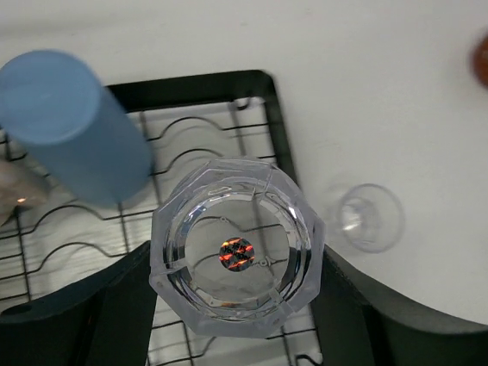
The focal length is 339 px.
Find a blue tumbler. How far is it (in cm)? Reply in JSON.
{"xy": [72, 120], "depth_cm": 19.3}
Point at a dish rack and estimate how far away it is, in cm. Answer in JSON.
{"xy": [274, 112], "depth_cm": 32.6}
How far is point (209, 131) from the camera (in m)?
0.36
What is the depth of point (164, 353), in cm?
32.3
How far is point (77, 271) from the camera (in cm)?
32.3
